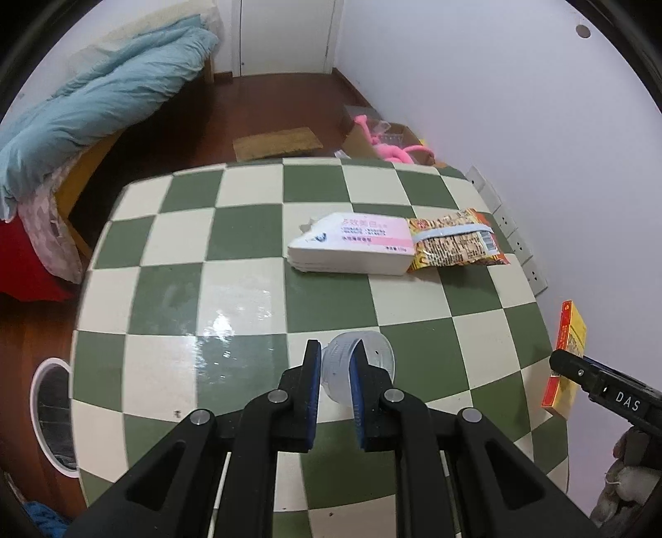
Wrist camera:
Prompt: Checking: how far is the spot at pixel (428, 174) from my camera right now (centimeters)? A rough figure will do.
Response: ~38 centimeters.

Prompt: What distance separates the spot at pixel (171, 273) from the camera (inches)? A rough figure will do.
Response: ~9 inches.

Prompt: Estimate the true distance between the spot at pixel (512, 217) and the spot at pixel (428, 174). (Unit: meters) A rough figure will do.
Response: ~0.37 meters.

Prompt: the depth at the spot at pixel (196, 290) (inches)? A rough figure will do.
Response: ~9 inches.

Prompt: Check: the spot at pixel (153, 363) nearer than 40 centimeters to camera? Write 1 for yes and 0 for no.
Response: 1

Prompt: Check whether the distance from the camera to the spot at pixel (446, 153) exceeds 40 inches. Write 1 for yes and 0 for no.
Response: 0

